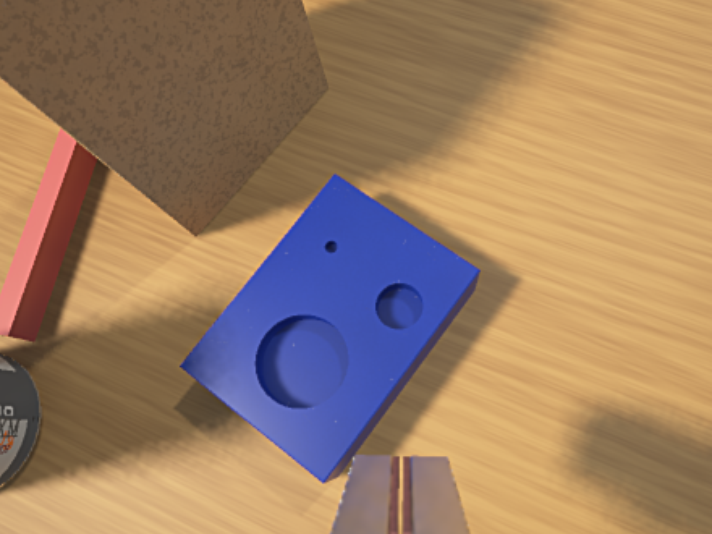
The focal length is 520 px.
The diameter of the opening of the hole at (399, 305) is 0.6 inches.
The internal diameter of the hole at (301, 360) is 1.2 inches.
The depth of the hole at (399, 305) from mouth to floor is 0.3 inches.
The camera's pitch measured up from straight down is 20 deg.
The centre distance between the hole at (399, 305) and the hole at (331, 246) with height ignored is 1.2 inches.
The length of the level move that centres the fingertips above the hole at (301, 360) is 2.0 inches.
